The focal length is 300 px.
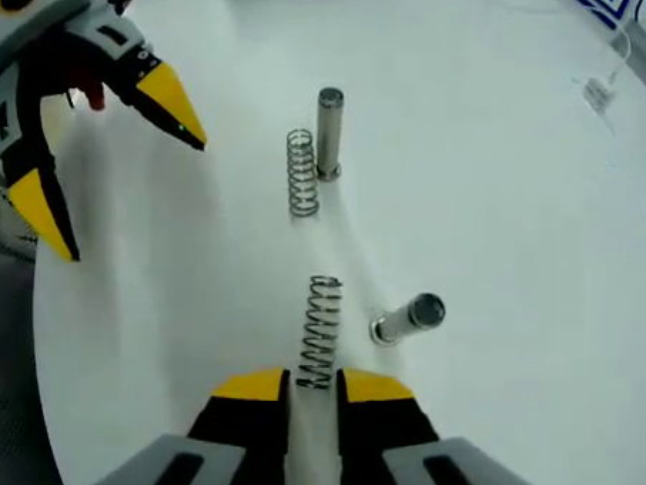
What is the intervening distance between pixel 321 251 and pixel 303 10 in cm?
28.0

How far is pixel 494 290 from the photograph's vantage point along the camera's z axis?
147 millimetres

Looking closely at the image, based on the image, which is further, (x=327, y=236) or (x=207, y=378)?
(x=327, y=236)

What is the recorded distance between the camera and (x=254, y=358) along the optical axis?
132 mm

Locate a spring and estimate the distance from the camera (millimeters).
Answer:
(320, 330), 139 millimeters

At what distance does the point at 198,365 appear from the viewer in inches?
5.09

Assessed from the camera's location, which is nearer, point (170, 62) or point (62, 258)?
point (62, 258)

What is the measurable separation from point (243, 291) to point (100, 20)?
0.583 feet

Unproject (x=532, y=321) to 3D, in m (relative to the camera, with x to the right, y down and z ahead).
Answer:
(0.122, 0.048, 0.140)

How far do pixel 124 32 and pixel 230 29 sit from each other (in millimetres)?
175

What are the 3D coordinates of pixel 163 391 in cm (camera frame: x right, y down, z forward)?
(-7.9, 7.6, 12.3)

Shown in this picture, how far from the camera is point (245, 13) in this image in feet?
0.846

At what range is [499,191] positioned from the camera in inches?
6.79

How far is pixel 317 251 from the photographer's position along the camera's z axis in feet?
0.504

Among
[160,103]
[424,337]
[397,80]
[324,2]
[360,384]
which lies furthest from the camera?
[324,2]

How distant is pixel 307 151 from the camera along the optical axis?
17.6 cm

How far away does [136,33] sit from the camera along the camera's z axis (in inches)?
4.23

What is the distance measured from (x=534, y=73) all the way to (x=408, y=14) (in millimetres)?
161
